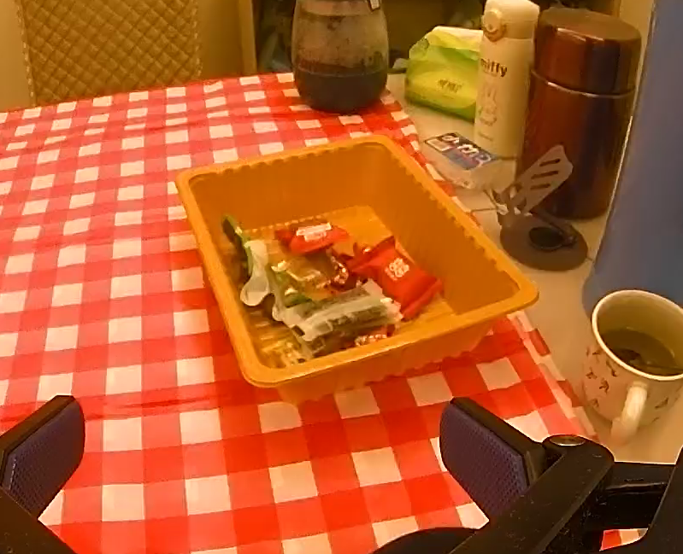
Question: Which is closer to where the photo was taken from, the snacks at (329,282) or the surface at (512,470)?
Answer: the surface at (512,470)

Question: what depth is the surface at (243,477) at
Answer: 15.7 inches

Question: Please determine whether the surface at (493,21) is closer to the camera than the surface at (654,112).
Answer: no

